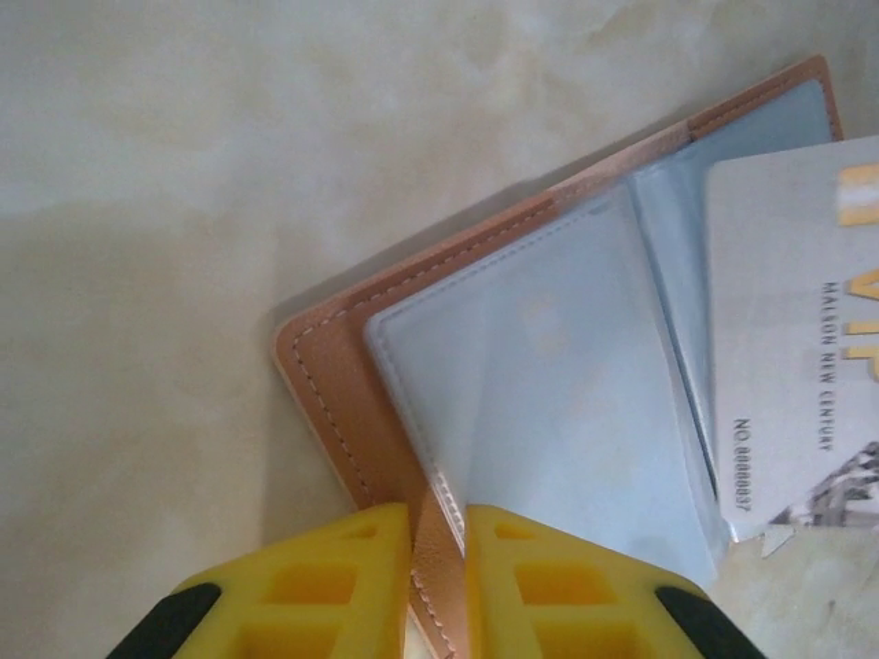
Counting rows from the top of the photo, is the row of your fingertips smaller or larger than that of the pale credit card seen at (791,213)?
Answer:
larger
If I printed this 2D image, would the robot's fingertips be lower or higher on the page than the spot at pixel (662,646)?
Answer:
higher
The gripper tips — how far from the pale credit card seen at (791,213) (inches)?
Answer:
about 3.7 inches
